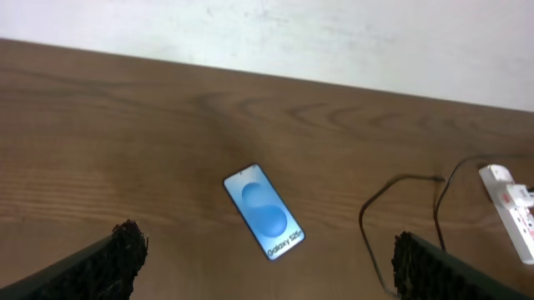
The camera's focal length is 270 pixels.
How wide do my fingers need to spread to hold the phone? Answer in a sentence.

The real width of the phone is roughly 7.3 cm.

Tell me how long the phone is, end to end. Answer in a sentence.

Tip to tip, the phone measures about 15.5 cm.

